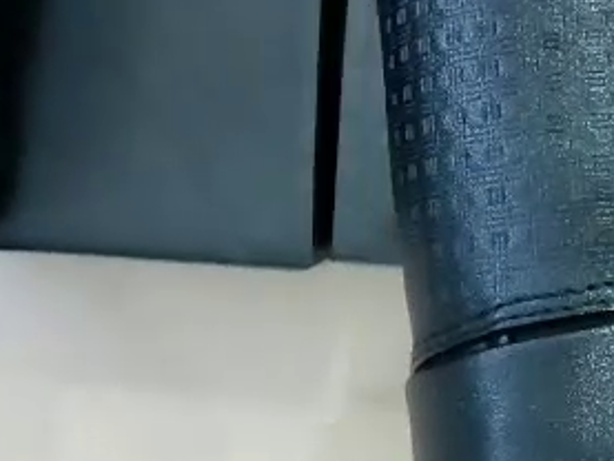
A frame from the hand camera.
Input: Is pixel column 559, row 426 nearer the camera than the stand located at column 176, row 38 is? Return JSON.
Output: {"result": true}
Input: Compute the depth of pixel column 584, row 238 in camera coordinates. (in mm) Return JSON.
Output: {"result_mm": 87}
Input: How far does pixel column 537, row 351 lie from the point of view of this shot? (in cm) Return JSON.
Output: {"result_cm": 8.8}
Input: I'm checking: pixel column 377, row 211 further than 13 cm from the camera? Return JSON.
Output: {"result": true}
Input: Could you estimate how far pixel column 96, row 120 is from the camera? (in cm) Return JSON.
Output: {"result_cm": 33.8}
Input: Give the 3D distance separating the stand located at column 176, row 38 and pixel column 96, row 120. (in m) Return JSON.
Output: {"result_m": 0.050}
